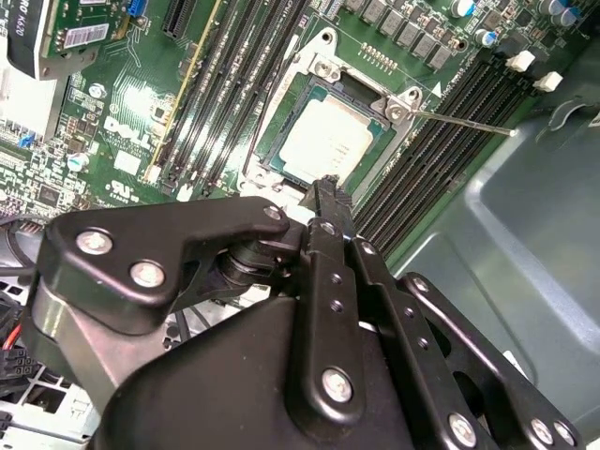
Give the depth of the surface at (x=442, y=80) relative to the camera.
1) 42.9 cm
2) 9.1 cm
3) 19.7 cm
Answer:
3)
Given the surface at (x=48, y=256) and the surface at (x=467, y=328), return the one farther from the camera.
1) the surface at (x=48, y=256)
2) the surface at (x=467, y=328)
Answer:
2)
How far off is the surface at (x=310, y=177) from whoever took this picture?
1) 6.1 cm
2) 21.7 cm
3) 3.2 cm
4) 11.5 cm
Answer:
2)
